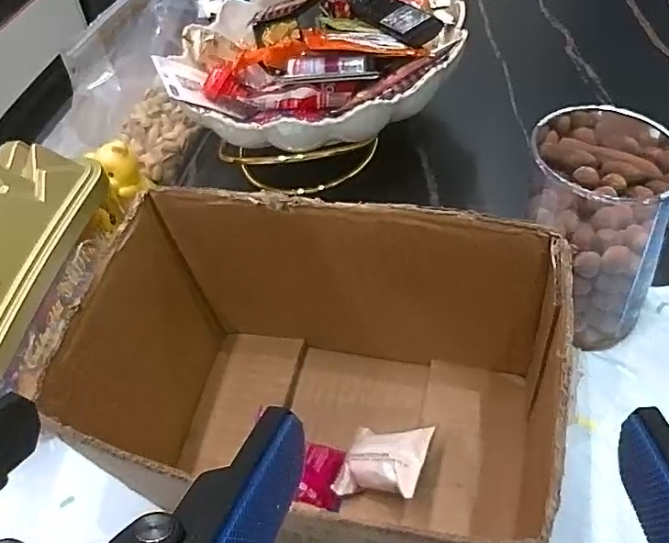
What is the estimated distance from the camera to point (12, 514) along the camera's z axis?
35.9 cm

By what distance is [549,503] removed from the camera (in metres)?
0.172

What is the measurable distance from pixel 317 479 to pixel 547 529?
17.7 cm

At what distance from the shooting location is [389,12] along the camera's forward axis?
0.478 m

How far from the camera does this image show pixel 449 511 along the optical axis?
308 mm

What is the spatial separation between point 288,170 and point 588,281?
0.313 meters

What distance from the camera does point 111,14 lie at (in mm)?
495

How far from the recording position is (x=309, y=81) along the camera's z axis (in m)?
0.436

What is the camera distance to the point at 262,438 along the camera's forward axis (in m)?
0.108

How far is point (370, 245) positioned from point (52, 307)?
0.834ft

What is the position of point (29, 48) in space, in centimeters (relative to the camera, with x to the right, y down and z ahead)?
(-87.2, -58.7, 131.3)

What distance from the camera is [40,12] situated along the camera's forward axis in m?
1.310

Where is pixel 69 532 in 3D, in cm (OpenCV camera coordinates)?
(-20.0, 18.2, 34.5)

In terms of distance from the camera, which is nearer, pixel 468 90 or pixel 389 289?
pixel 389 289

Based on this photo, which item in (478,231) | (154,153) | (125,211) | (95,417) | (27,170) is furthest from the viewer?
(154,153)

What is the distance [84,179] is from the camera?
41.6cm

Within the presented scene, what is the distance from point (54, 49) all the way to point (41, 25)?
91mm

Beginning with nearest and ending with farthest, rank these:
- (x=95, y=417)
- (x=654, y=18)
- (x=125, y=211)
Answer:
1. (x=95, y=417)
2. (x=125, y=211)
3. (x=654, y=18)

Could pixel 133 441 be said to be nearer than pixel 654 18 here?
Yes

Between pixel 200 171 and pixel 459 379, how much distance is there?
35.0 centimetres

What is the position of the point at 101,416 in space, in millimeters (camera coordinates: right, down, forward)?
(-131, 78, 286)

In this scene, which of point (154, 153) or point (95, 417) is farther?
point (154, 153)

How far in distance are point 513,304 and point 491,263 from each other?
3.4 centimetres
